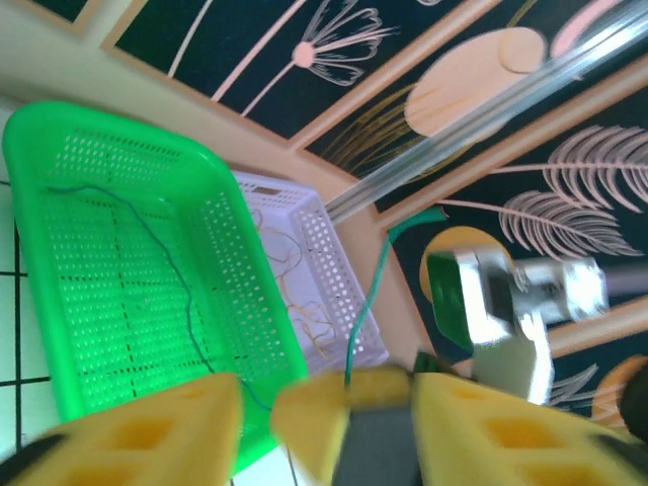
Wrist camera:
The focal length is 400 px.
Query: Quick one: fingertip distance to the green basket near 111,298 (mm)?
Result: Something like 406 mm.
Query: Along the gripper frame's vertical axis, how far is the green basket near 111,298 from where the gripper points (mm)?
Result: Move the gripper 169 mm down.
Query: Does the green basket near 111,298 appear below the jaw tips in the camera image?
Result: No.
